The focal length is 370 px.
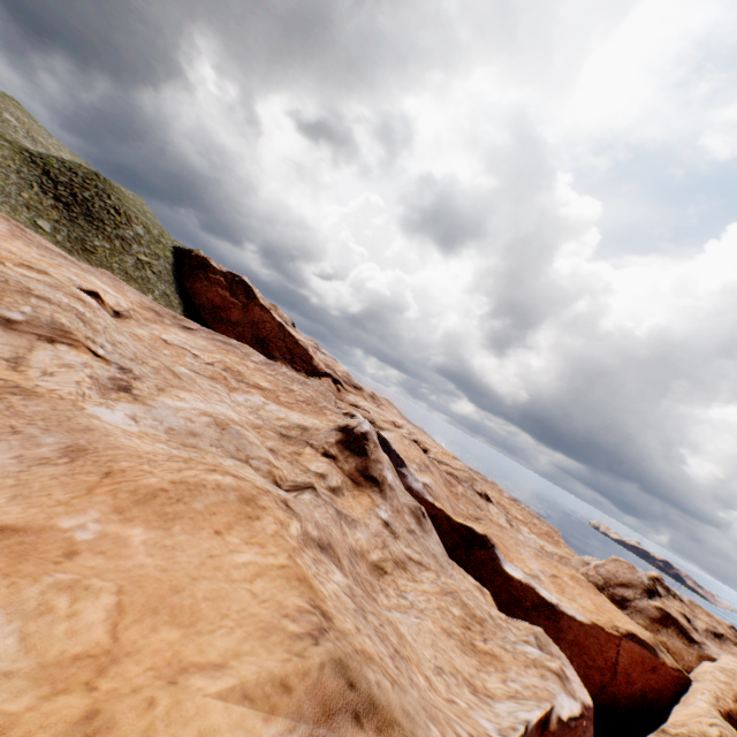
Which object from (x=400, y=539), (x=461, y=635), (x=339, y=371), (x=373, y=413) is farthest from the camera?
(x=339, y=371)

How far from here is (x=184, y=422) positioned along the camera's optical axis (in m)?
13.2

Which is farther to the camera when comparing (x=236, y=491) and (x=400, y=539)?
(x=400, y=539)

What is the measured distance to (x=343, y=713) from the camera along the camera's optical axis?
192 inches

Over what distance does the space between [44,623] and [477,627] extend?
13579 mm

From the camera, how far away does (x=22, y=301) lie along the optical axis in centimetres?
1234

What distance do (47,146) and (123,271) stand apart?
44.9 meters

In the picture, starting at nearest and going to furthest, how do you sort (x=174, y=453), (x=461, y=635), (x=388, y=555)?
1. (x=174, y=453)
2. (x=461, y=635)
3. (x=388, y=555)

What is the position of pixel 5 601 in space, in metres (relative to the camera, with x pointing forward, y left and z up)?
(4.59, 4.52, -2.90)

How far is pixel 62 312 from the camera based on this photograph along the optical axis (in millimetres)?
13414

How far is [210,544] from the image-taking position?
691cm

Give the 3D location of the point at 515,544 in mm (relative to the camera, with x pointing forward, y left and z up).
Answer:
(32969, -13136, -15712)

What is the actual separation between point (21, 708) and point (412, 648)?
7464mm

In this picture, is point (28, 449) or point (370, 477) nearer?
point (28, 449)

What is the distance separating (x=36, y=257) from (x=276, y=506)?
2569cm

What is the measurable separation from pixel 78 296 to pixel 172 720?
1713 cm

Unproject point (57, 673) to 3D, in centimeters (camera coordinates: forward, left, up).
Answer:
(405, 342, -334)

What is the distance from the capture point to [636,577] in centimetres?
4016

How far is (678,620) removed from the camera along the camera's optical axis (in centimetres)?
3512

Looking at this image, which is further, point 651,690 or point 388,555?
point 651,690

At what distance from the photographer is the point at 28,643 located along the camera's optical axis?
4.29 meters

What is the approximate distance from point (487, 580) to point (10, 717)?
27.6 meters

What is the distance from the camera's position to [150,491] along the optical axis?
7.50 metres
